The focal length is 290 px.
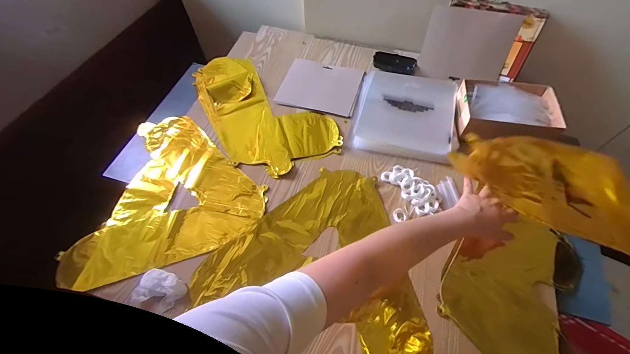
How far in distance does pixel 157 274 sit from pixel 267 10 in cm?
138.7

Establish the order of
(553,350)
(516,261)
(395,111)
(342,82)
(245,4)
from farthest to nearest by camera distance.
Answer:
(245,4) > (342,82) > (395,111) > (516,261) > (553,350)

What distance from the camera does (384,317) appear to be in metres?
0.471

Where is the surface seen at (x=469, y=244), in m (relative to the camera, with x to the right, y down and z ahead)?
(0.285, 0.124, 0.535)

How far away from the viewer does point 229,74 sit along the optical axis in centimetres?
80.5

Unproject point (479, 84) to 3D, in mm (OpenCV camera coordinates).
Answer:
(368, -207, 647)

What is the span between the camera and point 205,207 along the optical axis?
59.0 cm

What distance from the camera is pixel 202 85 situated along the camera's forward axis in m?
0.776

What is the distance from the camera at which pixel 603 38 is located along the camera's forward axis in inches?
27.28

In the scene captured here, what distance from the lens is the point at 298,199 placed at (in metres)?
0.593

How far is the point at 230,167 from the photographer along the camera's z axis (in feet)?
2.107

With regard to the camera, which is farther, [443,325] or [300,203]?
[300,203]

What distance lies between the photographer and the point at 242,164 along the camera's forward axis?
642 mm

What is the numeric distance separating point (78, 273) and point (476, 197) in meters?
0.744

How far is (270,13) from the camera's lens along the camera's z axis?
148.1cm

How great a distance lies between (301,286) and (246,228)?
0.281 meters

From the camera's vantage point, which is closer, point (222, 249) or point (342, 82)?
point (222, 249)

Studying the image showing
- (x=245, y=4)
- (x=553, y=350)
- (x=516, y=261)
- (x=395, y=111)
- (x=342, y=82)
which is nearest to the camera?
(x=553, y=350)

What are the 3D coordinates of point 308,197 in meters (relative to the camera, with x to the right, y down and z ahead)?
(-0.013, 0.042, 0.593)

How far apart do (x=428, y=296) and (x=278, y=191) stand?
13.29 inches

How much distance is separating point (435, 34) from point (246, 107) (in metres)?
0.503

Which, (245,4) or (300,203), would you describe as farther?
(245,4)

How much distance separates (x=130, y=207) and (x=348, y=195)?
455mm
